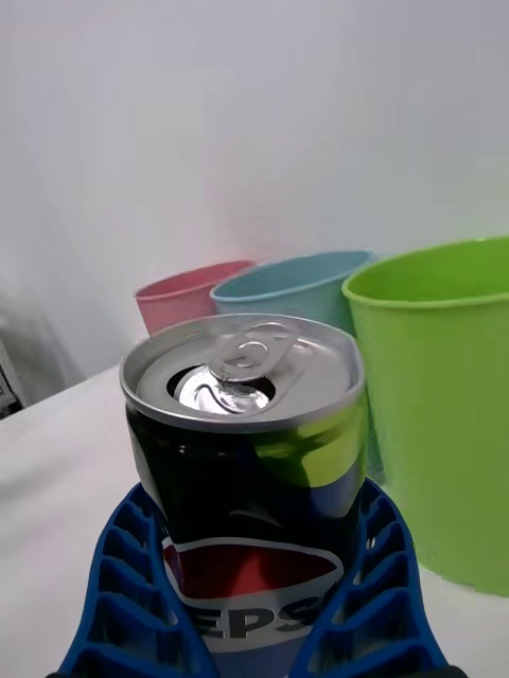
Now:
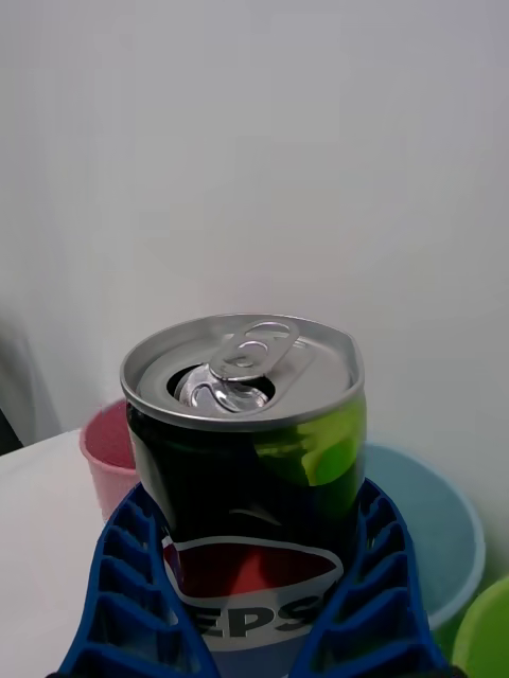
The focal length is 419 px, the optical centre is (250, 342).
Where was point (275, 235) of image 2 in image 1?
[234, 136]
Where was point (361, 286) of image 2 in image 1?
[292, 149]
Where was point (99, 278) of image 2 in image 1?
[107, 226]
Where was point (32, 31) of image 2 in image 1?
[17, 33]
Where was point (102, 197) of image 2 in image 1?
[100, 156]
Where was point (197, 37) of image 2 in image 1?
[156, 7]
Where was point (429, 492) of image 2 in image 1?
[353, 261]
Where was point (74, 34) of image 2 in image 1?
[56, 27]
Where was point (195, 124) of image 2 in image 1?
[165, 73]
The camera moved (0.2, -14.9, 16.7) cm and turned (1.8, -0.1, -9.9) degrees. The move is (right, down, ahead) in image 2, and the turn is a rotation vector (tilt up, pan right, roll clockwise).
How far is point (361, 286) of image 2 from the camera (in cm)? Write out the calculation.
Match in image 1: (292, 149)
Lens distortion: small
Corrected for the turn = (292, 149) rotated by (-1.8, 0.1, 9.9) degrees = (323, 175)
Shift in y = 175 - 286 = -111 px
Pixels from centre = 175 - 342 = -167 px
Depth = (focal length * move down - pixels from centre * move ahead) / shift = (419 * (-14.9) - (-167) * 16.7) / (-111) = (-6243.1 - (-2788.9)) / (-111) = -3454.2 / (-111) = 31.1 cm
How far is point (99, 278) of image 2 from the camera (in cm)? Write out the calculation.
Match in image 1: (107, 226)
Lens distortion: small
Corrected for the turn = (107, 226) rotated by (-1.8, 0.1, 9.9) degrees = (130, 218)
Shift in y = 218 - 278 = -60 px
Pixels from centre = 218 - 342 = -124 px
Depth = (focal length * move down - pixels from centre * move ahead) / shift = (419 * (-14.9) - (-124) * 16.7) / (-60) = (-6243.1 - (-2070.8)) / (-60) = -4172.3 / (-60) = 69.5 cm
